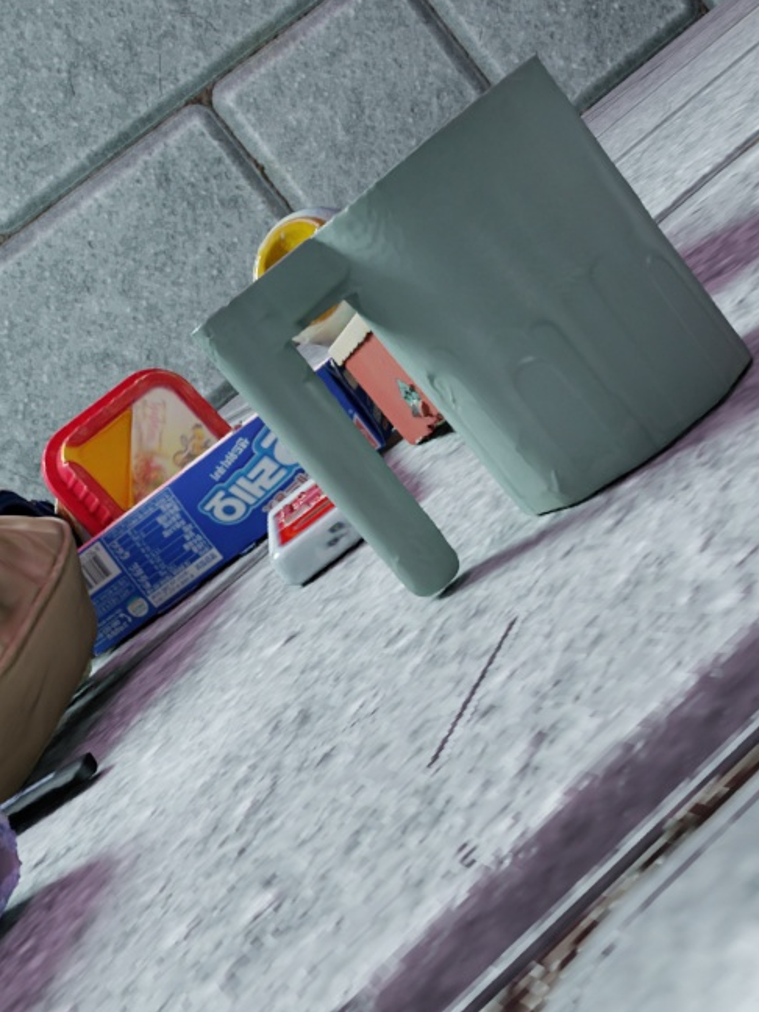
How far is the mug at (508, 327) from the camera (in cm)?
40.7
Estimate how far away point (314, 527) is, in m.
0.613
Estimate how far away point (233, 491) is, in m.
0.752
